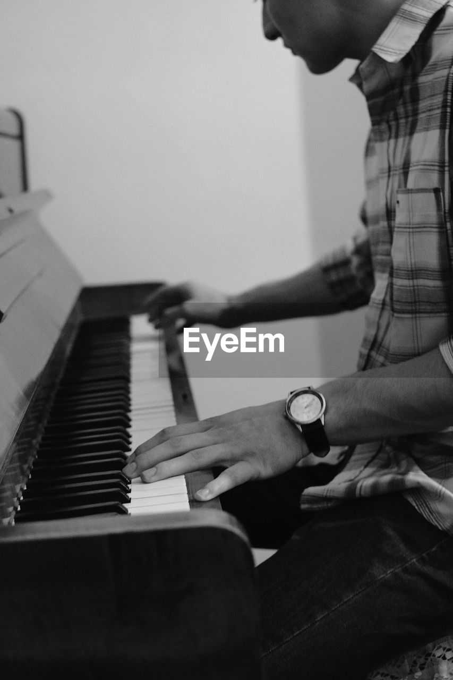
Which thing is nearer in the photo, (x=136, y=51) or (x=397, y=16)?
(x=397, y=16)

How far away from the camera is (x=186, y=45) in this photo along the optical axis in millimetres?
1768

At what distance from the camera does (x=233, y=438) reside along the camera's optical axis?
2.56ft

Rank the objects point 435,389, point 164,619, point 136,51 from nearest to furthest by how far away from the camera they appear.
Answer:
point 164,619 < point 435,389 < point 136,51

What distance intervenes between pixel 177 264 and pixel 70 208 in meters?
0.31

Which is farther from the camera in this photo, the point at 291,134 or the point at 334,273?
the point at 291,134

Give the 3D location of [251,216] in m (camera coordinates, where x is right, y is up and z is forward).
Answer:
(0.07, 0.33, 1.89)

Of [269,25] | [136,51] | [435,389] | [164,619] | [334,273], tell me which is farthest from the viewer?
[136,51]

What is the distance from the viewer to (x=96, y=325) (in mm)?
1522

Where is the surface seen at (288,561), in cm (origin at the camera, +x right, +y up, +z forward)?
(8, -27, 87)

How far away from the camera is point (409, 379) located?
0.86 m

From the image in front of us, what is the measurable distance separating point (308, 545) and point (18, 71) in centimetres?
138

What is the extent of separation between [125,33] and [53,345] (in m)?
1.04

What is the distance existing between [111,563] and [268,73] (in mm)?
1575

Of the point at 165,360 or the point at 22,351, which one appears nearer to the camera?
the point at 22,351

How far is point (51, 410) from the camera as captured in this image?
1010mm

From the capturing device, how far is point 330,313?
150cm

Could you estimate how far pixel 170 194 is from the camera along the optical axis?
72.9 inches

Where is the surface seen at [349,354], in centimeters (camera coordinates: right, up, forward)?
(35, -4, 202)

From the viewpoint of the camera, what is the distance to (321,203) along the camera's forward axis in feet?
6.31

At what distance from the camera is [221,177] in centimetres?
186

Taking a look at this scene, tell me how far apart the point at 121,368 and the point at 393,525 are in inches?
21.4

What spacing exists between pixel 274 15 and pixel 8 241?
53 cm
